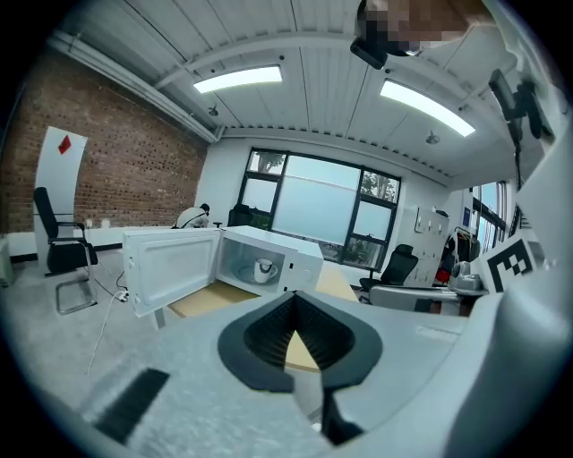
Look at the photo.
How far back from the lens is the cup near (266, 271)? Answer in a sentence.
From where the picture was taken, the cup near (266, 271) is about 0.56 m away.
How far back from the lens is the spot at pixel (313, 154)? Answer in a sentence.
From where the picture was taken, the spot at pixel (313, 154) is about 2.72 m away.
How far back from the lens is the spot at pixel (303, 110)? Answer in a sentence.
From where the picture was taken, the spot at pixel (303, 110) is about 1.83 m away.
How far back from the lens is the spot at pixel (361, 218)? Answer in a sentence.
From where the picture was taken, the spot at pixel (361, 218) is about 2.65 m away.
How far back from the lens is the spot at pixel (171, 292)? Answer in a sentence.
From where the picture was taken, the spot at pixel (171, 292) is about 0.34 m away.
How far back from the lens is the spot at pixel (183, 146)? Answer in a sentence.
From where the picture was taken, the spot at pixel (183, 146) is about 2.23 m away.
What's the camera depth reading for the spot at pixel (401, 173)? Answer in a sentence.
From the lens, the spot at pixel (401, 173) is about 2.28 m away.
